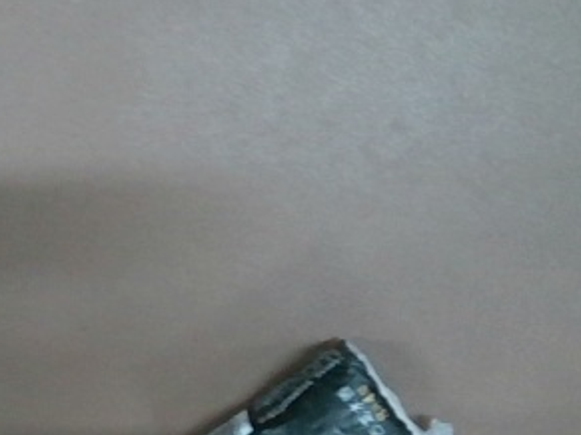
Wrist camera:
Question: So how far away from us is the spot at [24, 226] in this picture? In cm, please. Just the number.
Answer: 23.1

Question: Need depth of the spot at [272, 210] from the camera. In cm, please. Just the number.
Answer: 24.3

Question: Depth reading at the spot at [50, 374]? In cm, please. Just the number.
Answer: 23.6

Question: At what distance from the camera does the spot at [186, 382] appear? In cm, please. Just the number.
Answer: 24.4

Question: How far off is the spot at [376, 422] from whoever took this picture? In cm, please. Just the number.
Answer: 22.5

